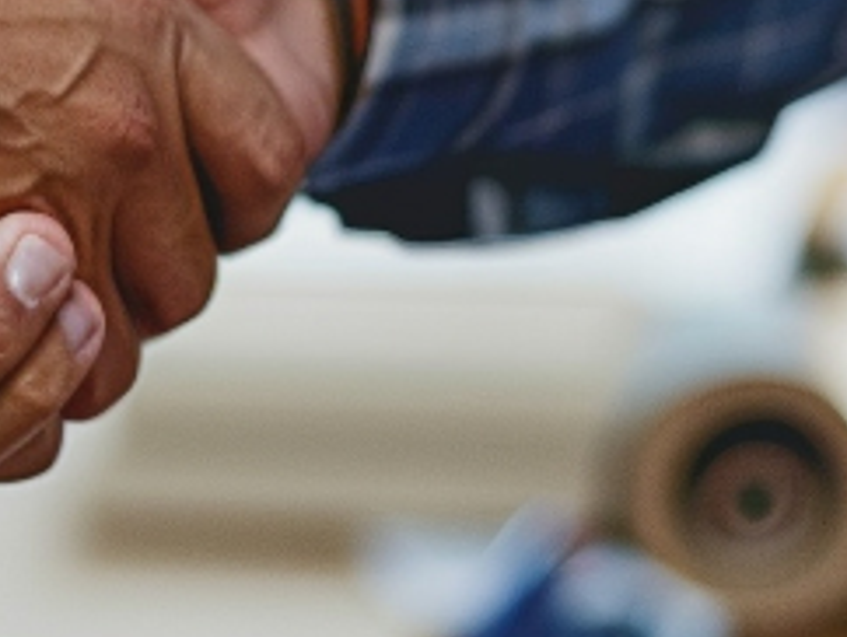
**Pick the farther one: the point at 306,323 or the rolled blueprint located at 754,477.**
When the point at 306,323 and the rolled blueprint located at 754,477 are compared by camera distance, the farther is the point at 306,323.

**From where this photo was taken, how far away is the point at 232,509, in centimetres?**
From the lens, the point at 232,509 is about 107.3 centimetres away.

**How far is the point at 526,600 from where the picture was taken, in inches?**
Looking through the camera, the point at 526,600 is about 37.8 inches away.

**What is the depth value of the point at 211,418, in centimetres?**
The point at 211,418 has a depth from the camera of 109.7 centimetres.

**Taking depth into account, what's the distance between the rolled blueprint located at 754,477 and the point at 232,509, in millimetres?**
Between the rolled blueprint located at 754,477 and the point at 232,509, the distance is 185 millimetres.

